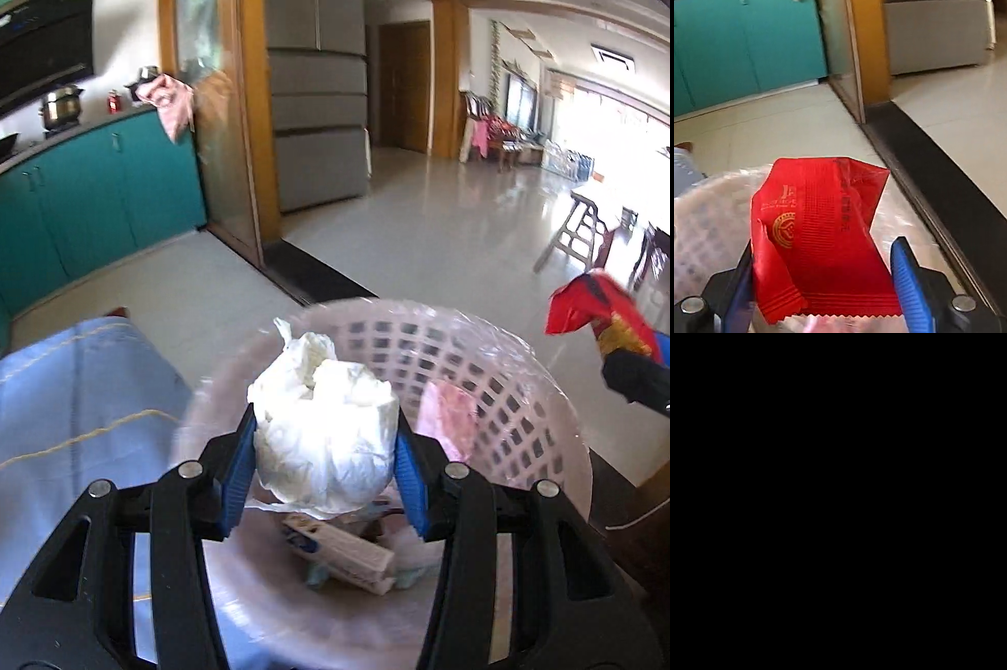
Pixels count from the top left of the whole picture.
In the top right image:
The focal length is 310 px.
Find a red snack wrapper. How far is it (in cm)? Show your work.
Location: (819, 232)
Edge pixels: (751, 242), (871, 235)
Apparent span = √((871 - 751)² + (242 - 235)²) = 120 px
Real span ≈ 4.4 cm
Distance from the camera = focal length · real span / apparent span = 310 · 4.4 / 120 = 11.4 cm
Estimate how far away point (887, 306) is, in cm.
10.6
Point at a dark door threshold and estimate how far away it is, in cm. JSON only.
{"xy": [960, 183], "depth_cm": 94.0}
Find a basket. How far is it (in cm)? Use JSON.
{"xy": [694, 213], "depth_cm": 30.1}
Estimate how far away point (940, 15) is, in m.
1.596
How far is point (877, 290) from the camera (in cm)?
10.8
